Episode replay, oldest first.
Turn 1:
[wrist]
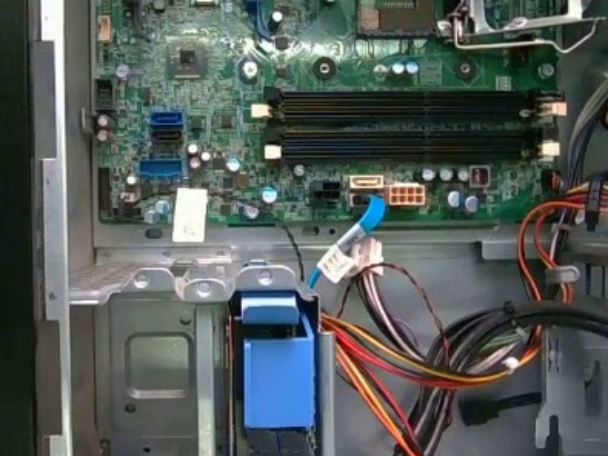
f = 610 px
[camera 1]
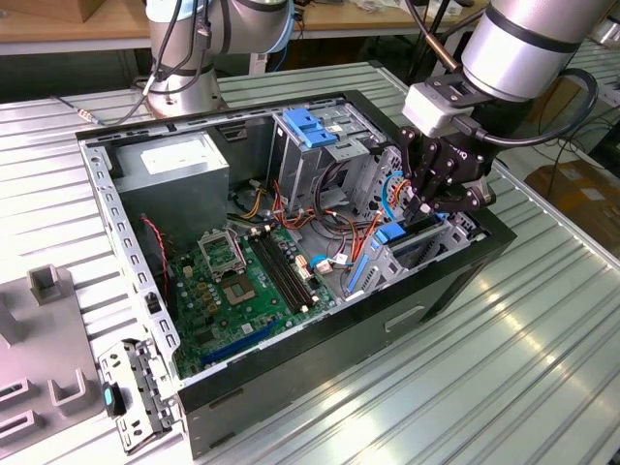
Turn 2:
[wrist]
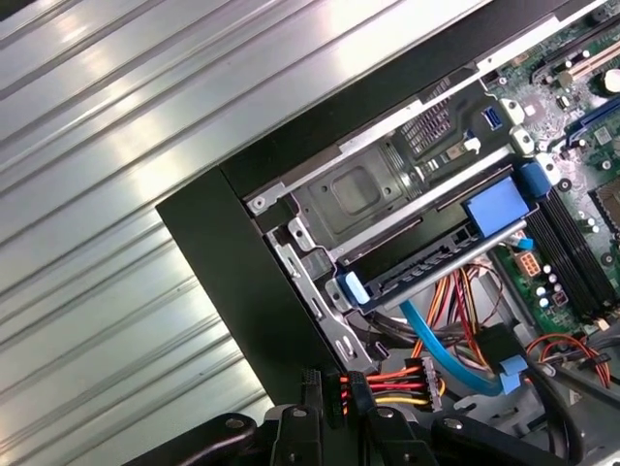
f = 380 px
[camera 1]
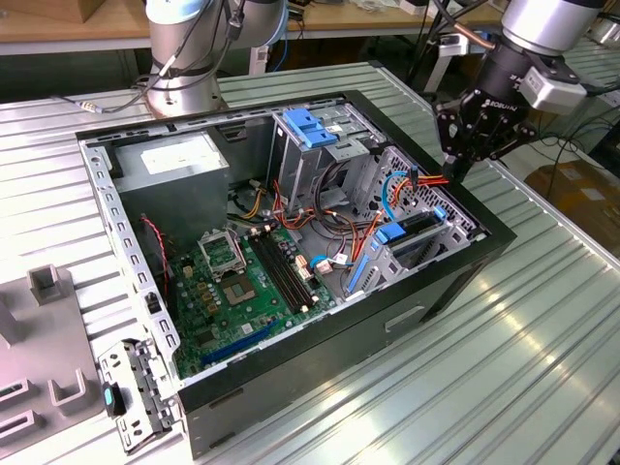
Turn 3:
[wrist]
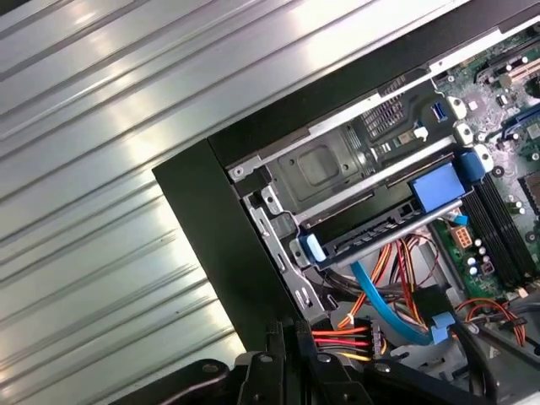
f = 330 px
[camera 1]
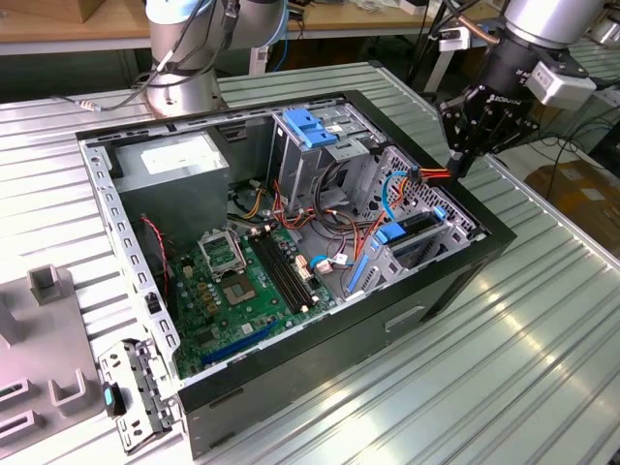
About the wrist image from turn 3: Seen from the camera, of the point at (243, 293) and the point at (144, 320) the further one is the point at (144, 320).
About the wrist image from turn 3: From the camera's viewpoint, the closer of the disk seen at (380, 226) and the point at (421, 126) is the disk seen at (380, 226).
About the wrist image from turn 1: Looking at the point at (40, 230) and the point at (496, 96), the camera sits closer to the point at (40, 230).
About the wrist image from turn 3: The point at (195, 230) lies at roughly 18.4 centimetres from the camera.
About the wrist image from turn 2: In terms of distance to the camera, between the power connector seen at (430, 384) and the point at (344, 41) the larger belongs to the point at (344, 41).
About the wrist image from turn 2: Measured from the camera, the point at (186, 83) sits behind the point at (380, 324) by 7.2 centimetres.
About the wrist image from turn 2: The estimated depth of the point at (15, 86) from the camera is 34.7 centimetres.
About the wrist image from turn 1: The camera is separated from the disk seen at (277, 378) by 18.0 centimetres.
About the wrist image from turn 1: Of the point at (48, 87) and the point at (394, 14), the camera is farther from the point at (394, 14).
